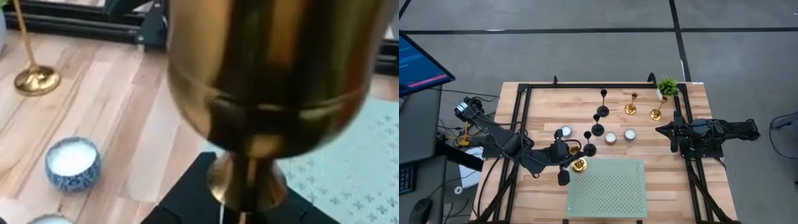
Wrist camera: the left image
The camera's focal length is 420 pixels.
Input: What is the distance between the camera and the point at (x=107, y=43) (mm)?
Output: 740 mm
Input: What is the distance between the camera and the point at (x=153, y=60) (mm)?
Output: 705 mm
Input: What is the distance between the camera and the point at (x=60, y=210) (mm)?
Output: 486 mm
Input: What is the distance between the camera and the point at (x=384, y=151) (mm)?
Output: 378 mm
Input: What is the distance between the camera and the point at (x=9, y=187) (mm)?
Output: 508 mm
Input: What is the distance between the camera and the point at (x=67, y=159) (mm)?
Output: 499 mm
